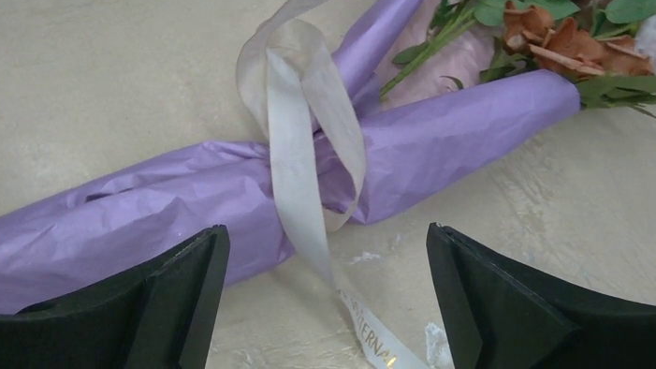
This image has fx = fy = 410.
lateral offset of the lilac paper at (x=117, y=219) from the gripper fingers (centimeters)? From here, 9.5 cm left.
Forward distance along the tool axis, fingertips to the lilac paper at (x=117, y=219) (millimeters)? Approximately 19 mm.
